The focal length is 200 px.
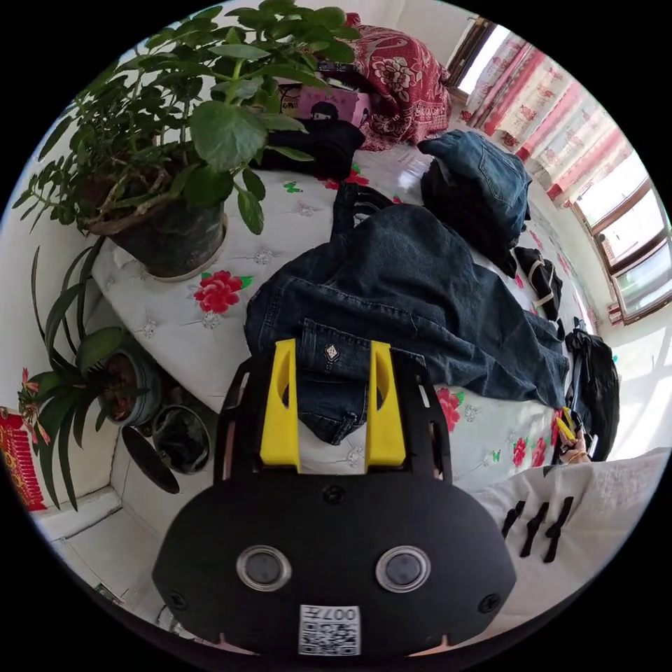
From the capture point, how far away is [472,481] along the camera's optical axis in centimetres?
28.7

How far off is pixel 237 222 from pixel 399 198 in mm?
427

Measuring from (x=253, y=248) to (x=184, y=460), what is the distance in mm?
894

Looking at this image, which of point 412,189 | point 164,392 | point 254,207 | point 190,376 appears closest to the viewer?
point 254,207

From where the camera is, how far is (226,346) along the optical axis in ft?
0.89

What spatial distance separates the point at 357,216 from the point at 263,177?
10.68 inches

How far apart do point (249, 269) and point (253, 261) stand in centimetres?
1.7

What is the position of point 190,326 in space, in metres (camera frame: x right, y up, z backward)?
(-0.236, 0.025, -0.263)

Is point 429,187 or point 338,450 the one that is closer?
point 338,450

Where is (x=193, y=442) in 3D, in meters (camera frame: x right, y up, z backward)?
(-0.708, -0.489, -0.734)

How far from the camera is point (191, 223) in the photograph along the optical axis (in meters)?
0.18

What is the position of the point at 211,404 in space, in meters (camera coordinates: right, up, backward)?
(-0.193, -0.094, -0.254)

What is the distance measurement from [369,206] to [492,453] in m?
0.62

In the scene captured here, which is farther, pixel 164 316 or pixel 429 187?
pixel 429 187

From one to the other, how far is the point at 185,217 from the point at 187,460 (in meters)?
0.92

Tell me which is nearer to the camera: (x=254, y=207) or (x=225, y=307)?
(x=254, y=207)

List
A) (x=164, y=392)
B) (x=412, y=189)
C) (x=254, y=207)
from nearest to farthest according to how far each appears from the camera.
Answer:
(x=254, y=207), (x=412, y=189), (x=164, y=392)

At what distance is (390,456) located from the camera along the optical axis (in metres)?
0.06

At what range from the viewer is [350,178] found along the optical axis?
0.43 meters

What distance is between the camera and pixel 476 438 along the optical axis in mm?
313

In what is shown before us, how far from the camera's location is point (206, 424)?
2.178 feet

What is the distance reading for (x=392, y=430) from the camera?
0.07m

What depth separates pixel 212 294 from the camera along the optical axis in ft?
0.94
